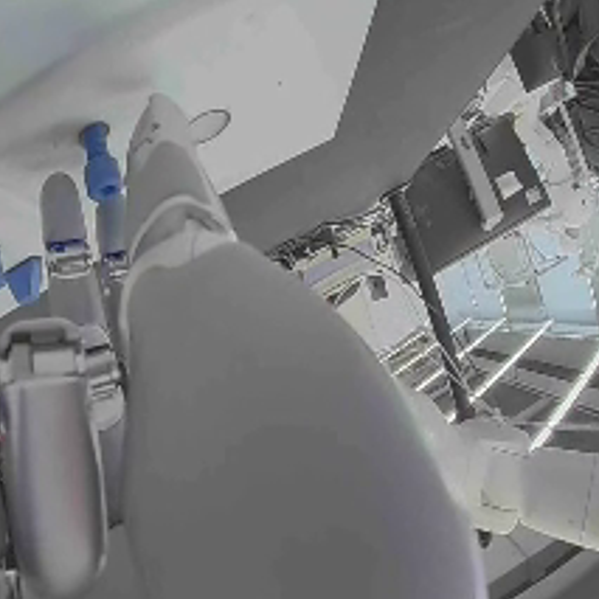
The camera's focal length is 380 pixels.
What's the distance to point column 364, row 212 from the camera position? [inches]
26.9 in or so.
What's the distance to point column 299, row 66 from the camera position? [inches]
6.2 in or so.
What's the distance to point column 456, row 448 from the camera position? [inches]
17.1 in or so.
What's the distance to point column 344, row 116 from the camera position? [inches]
9.6 in or so.
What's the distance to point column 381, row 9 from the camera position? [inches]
5.9 in or so.
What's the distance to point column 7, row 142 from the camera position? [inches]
3.7 in or so.
